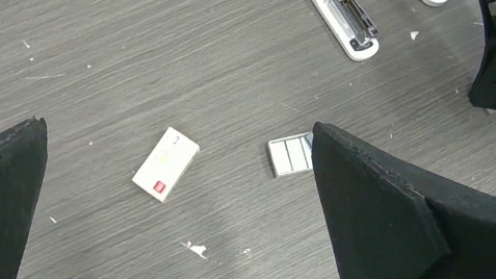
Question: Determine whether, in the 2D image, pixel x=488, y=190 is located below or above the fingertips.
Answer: below

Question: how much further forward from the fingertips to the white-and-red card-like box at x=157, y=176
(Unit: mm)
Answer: 89 millimeters

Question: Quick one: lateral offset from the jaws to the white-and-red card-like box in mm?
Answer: left 20 millimeters

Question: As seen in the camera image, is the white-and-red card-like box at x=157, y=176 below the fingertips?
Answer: yes

